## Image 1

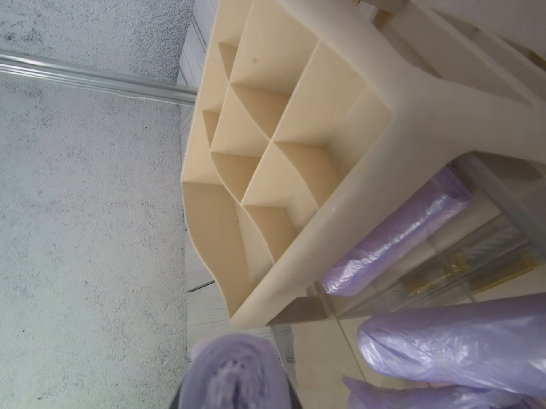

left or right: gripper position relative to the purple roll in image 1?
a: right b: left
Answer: b
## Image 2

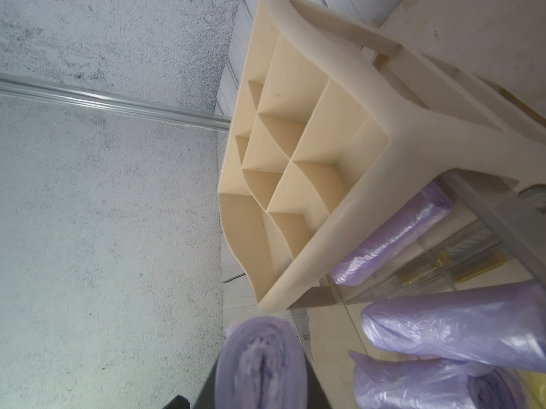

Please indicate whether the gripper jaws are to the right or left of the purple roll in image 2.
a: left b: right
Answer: a
